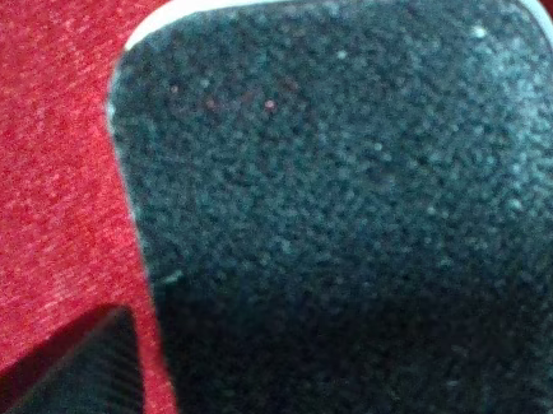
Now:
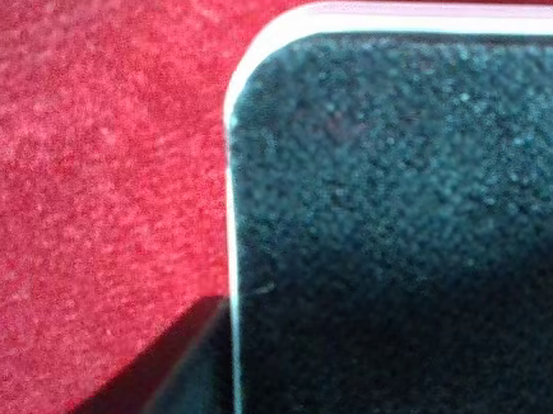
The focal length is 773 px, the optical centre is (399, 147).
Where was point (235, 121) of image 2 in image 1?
moved
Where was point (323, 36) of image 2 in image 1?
moved
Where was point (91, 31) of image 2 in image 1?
out of view
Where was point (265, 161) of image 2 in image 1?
moved
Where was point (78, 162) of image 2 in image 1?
out of view
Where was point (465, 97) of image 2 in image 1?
moved
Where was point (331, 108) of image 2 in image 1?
moved
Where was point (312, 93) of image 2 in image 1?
moved
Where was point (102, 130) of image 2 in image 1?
out of view
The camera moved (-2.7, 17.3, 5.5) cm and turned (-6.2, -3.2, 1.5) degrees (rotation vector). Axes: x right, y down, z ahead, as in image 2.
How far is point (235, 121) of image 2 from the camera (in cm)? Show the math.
In image 1: it moved, so can't triangulate
Depth ~ 9.6 cm
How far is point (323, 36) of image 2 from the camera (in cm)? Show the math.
In image 1: it moved, so can't triangulate
Depth ~ 9.6 cm
